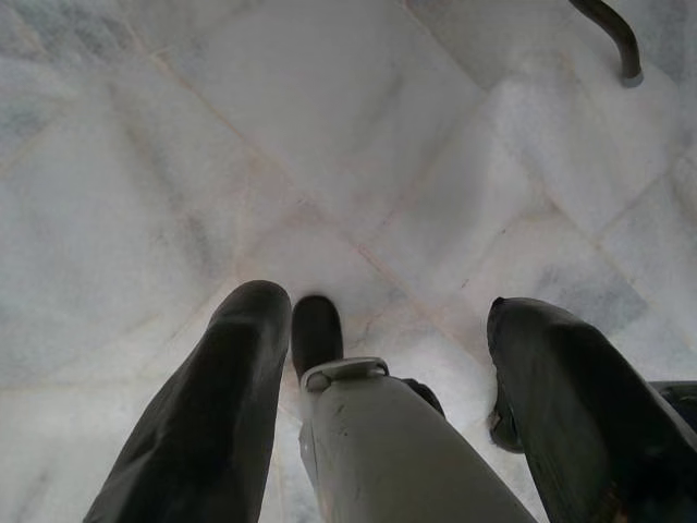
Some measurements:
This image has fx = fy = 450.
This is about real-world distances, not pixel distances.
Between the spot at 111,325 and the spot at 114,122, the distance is 26.4 cm.
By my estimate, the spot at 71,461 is 57.2 cm from the camera.
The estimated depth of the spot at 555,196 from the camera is 63.6 cm.
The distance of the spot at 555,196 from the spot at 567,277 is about 11.9 cm.
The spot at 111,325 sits 57.7 cm from the camera.
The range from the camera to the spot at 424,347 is 62.5 cm.
